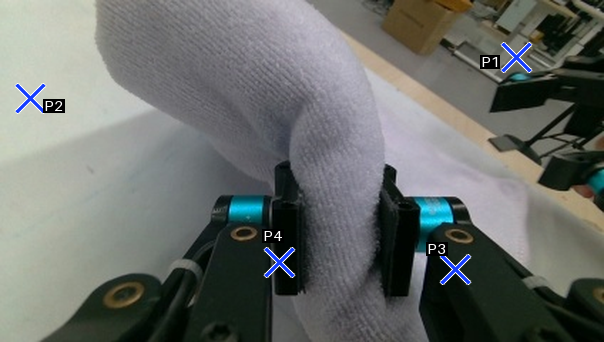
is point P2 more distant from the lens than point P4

yes

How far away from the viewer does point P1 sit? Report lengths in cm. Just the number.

319.7

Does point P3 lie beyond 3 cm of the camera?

yes

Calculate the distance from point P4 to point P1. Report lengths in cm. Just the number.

402.1

